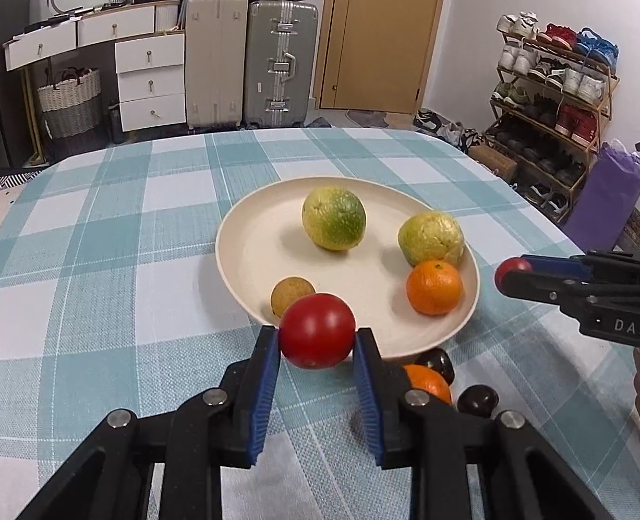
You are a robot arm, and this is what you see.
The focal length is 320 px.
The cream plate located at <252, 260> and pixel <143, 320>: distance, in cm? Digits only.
9.1

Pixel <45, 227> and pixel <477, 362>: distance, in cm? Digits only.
40.2

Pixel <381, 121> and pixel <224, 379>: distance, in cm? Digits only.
226.0

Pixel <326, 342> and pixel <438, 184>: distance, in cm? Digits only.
34.2

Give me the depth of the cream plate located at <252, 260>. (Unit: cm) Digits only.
23.5

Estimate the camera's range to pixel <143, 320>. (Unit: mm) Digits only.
186

